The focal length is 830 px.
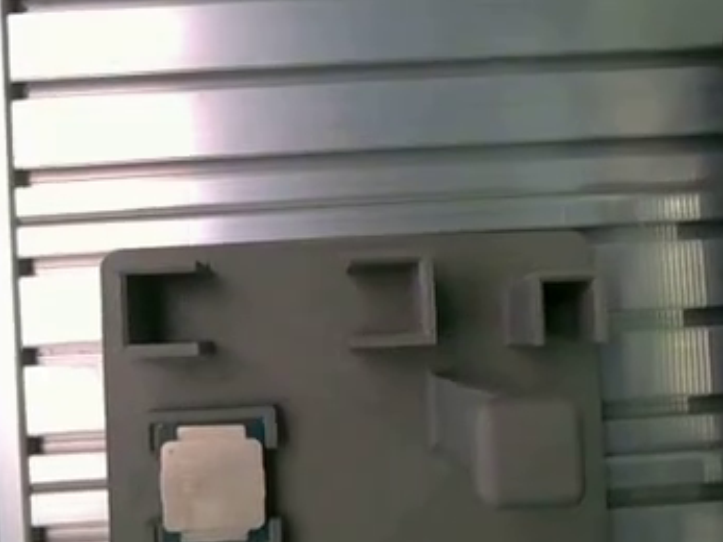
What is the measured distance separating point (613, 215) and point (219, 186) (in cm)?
17.9

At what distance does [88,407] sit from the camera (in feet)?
1.184

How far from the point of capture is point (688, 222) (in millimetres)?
385

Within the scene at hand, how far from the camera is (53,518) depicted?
14.03 inches

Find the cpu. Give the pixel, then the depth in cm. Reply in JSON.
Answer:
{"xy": [213, 480], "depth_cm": 34.0}

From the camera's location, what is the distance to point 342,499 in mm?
358

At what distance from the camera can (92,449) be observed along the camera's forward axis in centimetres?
36.0

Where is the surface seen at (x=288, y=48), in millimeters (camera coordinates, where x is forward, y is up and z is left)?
(377, 101, 33)

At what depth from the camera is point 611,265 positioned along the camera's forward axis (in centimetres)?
38.1

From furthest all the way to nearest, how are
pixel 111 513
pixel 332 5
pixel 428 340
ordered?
pixel 332 5, pixel 111 513, pixel 428 340

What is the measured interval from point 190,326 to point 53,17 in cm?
15.4

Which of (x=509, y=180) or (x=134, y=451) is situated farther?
(x=509, y=180)

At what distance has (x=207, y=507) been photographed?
33.9 cm

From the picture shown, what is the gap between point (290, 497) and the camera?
356 millimetres

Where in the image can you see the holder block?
[344,355]

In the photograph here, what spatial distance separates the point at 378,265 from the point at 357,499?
0.104 metres

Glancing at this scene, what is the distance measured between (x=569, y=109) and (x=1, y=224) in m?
0.262

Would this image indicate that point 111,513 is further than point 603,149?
No

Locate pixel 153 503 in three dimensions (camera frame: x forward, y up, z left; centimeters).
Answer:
(35.1, -10.1, 9.0)
